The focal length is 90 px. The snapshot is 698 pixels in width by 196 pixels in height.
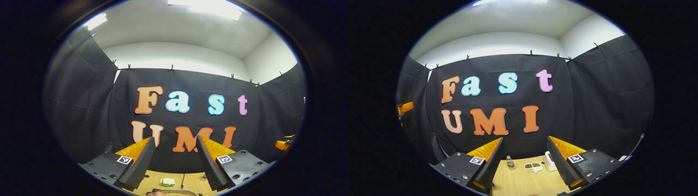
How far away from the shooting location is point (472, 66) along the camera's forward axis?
77.2cm

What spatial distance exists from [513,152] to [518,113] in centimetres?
48.8

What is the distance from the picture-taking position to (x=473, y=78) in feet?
2.497

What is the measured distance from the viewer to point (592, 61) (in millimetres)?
591

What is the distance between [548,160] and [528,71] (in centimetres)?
94.2

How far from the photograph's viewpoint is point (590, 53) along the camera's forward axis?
23.07 inches

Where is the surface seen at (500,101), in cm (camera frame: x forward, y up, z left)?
(77.8, -1.4, 21.7)

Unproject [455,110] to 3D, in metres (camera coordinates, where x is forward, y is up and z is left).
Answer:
(0.708, -0.120, 0.720)

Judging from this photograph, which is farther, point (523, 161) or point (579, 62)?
point (579, 62)

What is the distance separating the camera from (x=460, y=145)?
0.679 m

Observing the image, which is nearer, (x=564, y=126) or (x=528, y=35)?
(x=564, y=126)

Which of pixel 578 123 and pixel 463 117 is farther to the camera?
pixel 578 123

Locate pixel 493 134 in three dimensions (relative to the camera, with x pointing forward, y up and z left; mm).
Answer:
(740, -377, 292)

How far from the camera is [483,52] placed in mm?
909

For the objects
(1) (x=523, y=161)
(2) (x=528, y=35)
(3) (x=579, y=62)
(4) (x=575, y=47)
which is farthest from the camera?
(2) (x=528, y=35)

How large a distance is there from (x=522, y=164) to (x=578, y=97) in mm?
1005

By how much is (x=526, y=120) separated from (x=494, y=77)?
0.566 m

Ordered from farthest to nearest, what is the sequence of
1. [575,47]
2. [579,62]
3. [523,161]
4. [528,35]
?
[528,35] > [575,47] > [579,62] > [523,161]

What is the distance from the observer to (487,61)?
0.797 m

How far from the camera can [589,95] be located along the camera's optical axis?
694 millimetres

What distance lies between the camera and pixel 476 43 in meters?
0.873

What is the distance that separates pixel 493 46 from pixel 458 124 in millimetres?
1246

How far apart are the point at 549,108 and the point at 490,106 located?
22.28 inches
